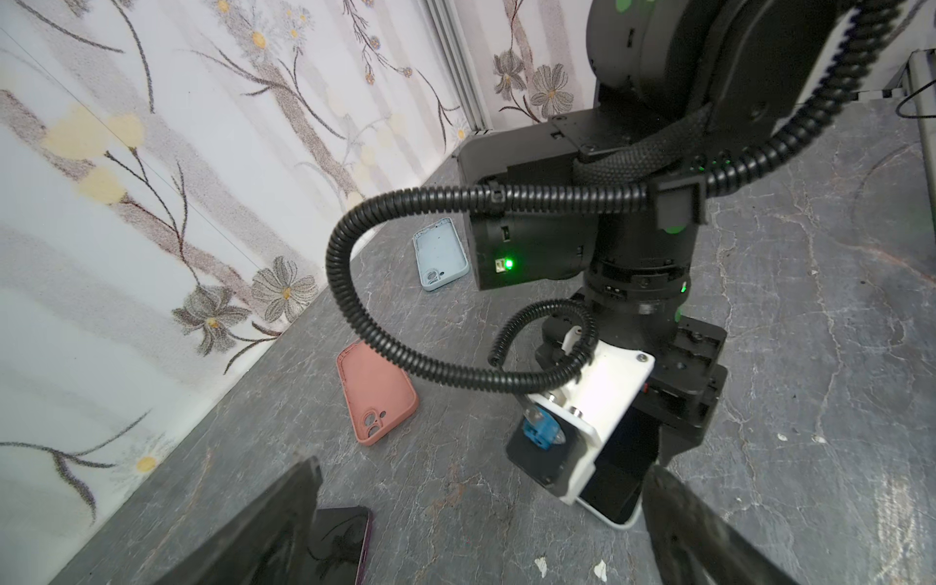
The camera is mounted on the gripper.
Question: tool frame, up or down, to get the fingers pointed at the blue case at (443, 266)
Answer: down

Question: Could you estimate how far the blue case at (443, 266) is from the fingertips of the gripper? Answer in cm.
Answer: 41.7cm

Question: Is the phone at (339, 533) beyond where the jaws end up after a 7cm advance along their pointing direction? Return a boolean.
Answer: true

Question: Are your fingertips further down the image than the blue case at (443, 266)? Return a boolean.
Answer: true

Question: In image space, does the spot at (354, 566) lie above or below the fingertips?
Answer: below

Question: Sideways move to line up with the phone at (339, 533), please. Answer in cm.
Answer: left by 12.5cm

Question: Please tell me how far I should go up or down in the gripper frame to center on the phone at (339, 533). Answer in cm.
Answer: down by 23.1cm

